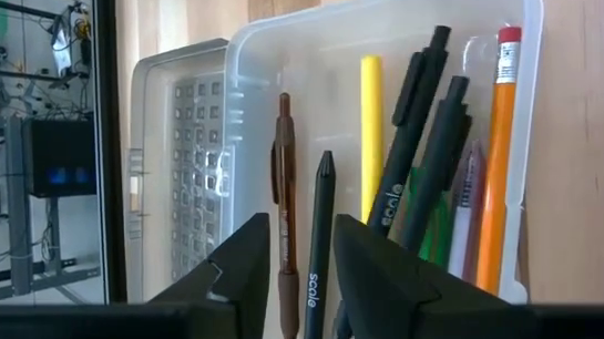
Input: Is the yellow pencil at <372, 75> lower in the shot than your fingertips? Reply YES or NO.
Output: NO.
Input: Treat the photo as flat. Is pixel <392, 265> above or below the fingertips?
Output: In the photo, pixel <392, 265> is below the fingertips.
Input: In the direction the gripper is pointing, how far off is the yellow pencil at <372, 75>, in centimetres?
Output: About 7.0 centimetres along the axis.
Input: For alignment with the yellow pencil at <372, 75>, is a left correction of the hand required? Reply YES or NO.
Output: NO.
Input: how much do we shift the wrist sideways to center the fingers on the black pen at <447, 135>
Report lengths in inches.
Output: Roughly 2.3 inches to the right for the black pen at <447, 135>.
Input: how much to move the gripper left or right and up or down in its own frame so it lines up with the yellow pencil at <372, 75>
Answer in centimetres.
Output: In the gripper's frame, pointing the fingers straight at the yellow pencil at <372, 75> calls for a shift of 3.7 centimetres to the right and 3.8 centimetres up.
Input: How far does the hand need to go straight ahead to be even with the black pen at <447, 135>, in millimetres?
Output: Around 37 millimetres forward.
